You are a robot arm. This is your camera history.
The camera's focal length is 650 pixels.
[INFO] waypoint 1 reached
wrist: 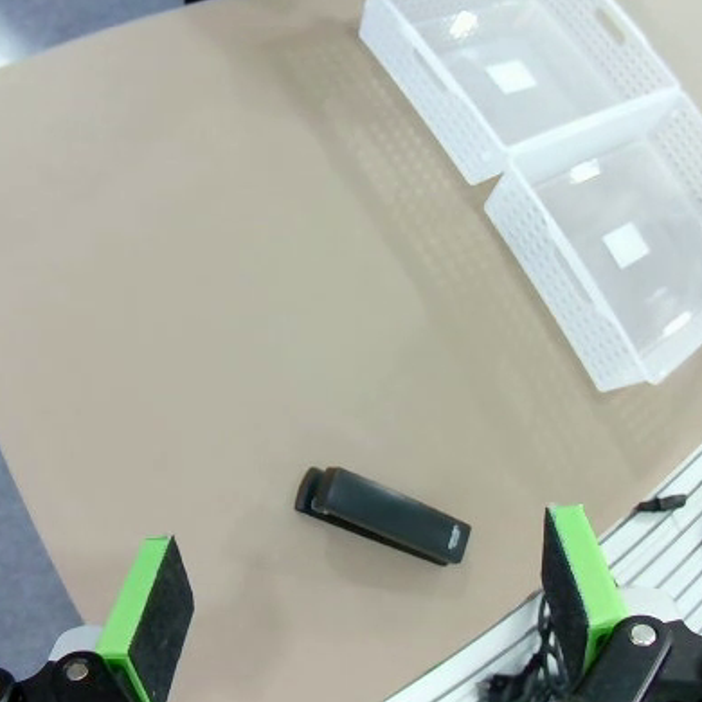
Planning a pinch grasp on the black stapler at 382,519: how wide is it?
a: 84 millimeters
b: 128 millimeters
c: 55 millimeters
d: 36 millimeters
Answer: d: 36 millimeters
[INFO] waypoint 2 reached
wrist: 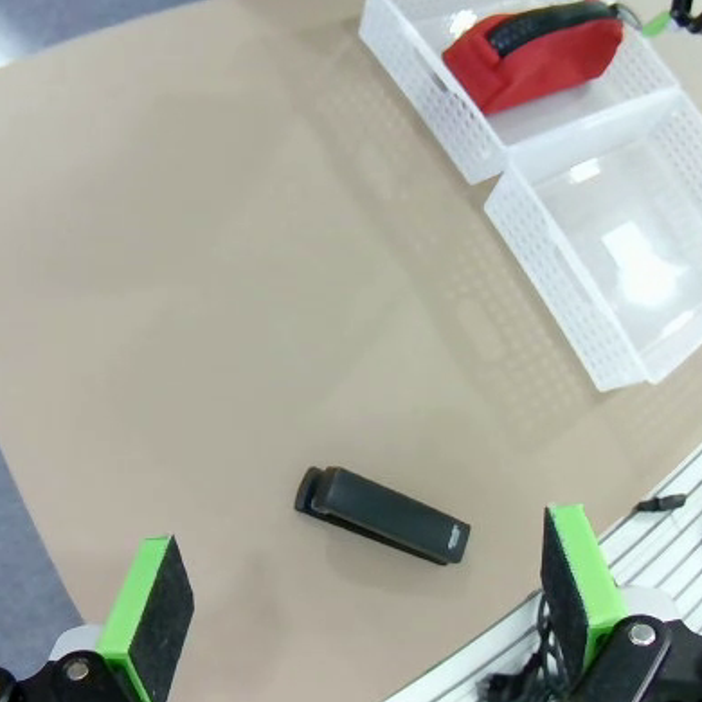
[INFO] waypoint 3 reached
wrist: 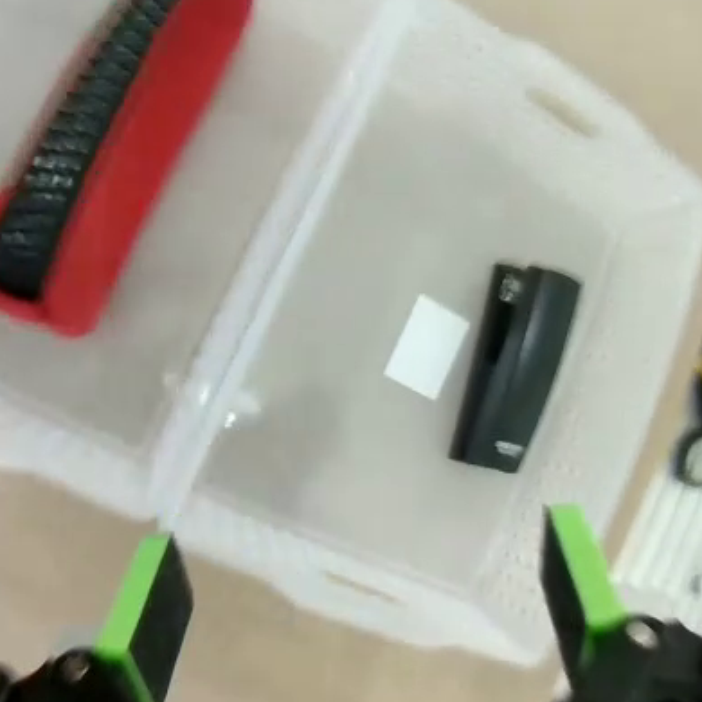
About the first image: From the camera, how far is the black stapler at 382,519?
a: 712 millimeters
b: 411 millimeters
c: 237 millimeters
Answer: b: 411 millimeters
